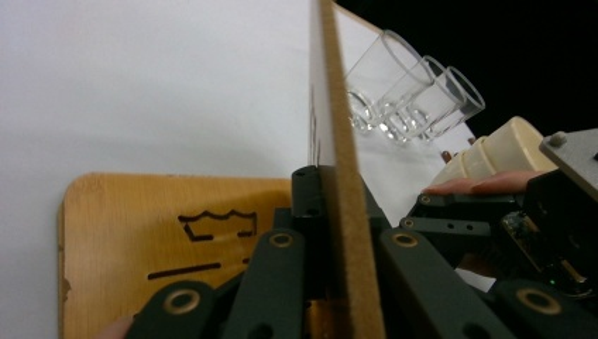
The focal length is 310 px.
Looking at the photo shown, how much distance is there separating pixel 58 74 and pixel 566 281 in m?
0.286

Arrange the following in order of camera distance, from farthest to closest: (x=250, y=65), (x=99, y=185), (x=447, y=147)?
(x=447, y=147) > (x=250, y=65) > (x=99, y=185)

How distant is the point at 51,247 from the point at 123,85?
108 millimetres

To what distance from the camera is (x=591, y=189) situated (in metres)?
0.128

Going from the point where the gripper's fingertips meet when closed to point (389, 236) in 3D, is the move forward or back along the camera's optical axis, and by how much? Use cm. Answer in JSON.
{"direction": "back", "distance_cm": 4.3}

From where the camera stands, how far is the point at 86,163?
153 mm

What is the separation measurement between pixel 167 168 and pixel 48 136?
0.187ft

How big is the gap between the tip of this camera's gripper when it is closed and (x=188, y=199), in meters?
0.086

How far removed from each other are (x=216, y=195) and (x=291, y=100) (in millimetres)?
149

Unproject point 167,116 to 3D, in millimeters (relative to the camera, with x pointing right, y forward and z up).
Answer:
(-85, 199, 35)

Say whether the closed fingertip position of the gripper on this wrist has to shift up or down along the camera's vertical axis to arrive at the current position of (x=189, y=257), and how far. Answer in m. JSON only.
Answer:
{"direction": "down", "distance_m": 0.035}

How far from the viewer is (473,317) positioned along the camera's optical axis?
46 mm

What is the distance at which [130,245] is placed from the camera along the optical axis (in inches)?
5.38

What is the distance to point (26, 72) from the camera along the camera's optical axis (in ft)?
0.526

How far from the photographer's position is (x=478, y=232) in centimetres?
17.1

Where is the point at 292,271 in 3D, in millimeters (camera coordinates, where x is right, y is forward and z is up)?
(-1, 62, -20)

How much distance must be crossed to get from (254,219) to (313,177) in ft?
0.273

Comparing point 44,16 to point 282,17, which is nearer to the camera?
point 44,16

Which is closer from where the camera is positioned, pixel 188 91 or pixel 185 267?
pixel 185 267

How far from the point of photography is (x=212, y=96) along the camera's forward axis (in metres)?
0.234

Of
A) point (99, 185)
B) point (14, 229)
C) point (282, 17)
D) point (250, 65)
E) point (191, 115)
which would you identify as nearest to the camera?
point (14, 229)

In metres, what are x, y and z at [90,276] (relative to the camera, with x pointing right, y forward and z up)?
(-0.084, 0.122, -0.043)

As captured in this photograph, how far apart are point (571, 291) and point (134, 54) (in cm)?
28.7

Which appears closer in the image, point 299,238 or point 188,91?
point 299,238

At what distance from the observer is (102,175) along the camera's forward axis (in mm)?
146

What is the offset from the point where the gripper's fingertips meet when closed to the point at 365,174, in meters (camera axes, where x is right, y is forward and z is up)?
(0.057, 0.188, 0.003)

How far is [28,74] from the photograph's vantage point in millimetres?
161
